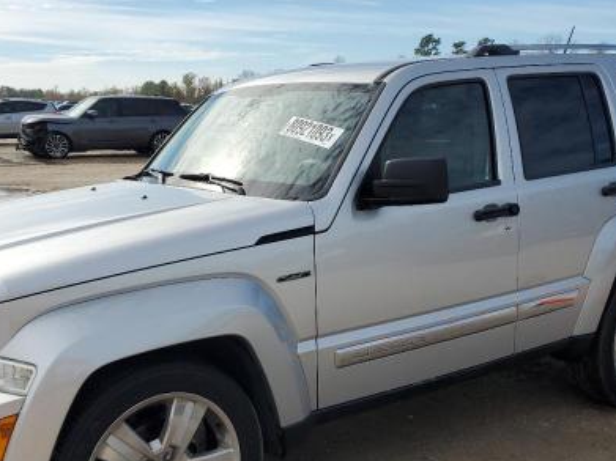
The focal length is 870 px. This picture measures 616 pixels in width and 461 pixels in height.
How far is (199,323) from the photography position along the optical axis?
3150 mm

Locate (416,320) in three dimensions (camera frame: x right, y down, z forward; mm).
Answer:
(486, 403, 3923)

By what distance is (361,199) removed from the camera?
12.1 feet

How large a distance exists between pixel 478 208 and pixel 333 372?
1.08 meters

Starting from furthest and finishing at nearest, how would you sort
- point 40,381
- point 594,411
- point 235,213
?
point 594,411 → point 235,213 → point 40,381

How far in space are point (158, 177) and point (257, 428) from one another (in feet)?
5.35

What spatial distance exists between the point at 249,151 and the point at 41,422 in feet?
5.67

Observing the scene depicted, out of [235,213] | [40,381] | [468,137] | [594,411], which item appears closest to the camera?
[40,381]

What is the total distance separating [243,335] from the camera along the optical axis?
328 centimetres

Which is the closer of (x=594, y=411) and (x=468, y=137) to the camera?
(x=468, y=137)

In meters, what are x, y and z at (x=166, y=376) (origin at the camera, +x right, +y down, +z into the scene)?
(-0.51, 0.53, 3.08)

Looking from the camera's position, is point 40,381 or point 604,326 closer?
point 40,381

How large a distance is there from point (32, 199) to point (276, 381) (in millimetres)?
1678

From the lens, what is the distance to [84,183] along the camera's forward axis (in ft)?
52.0

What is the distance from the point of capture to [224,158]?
13.7 ft

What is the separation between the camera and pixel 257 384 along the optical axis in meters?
3.42

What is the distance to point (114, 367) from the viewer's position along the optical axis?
3075 mm

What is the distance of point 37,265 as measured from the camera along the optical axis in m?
3.00

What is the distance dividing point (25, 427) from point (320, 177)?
161 cm

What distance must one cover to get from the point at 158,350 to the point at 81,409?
13.7 inches

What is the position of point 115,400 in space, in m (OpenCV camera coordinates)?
(-0.67, 0.59, 2.99)

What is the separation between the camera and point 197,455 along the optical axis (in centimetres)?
329

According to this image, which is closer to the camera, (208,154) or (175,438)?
(175,438)
